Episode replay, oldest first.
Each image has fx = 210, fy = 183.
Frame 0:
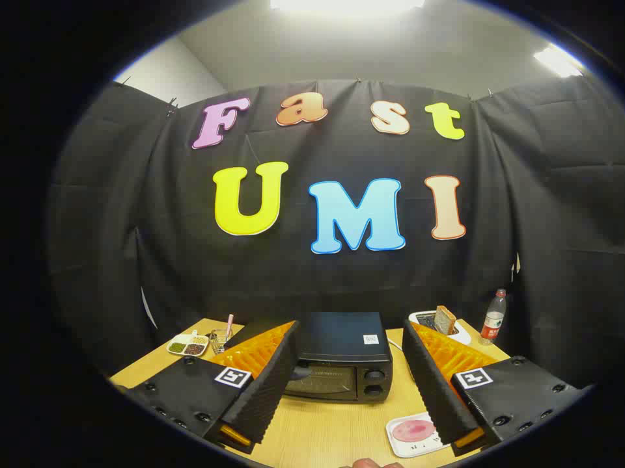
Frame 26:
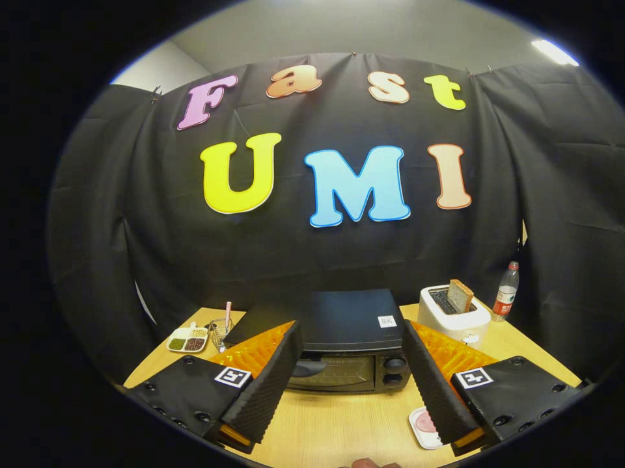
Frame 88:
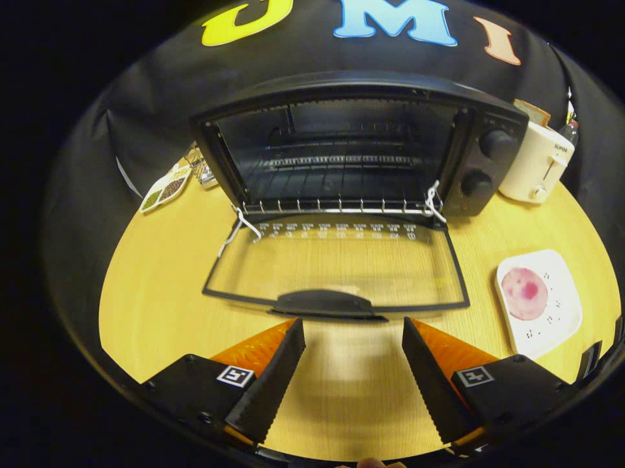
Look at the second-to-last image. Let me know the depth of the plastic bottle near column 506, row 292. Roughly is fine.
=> 0.41 m
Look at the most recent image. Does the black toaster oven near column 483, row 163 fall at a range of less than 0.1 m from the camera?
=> no
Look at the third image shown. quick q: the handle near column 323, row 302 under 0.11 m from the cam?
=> no
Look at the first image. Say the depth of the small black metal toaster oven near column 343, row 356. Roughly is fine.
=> 0.31 m
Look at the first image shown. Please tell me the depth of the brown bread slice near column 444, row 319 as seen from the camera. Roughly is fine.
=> 0.39 m
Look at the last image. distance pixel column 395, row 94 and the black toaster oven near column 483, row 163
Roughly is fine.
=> 0.13 m
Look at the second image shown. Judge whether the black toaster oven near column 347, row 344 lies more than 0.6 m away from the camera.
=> no
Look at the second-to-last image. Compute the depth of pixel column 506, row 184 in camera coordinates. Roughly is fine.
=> 0.57 m
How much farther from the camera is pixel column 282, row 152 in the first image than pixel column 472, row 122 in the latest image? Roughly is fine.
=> 0.65 m
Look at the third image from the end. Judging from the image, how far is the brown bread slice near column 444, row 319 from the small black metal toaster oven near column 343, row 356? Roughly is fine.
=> 0.28 m
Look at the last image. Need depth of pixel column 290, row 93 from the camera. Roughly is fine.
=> 0.15 m
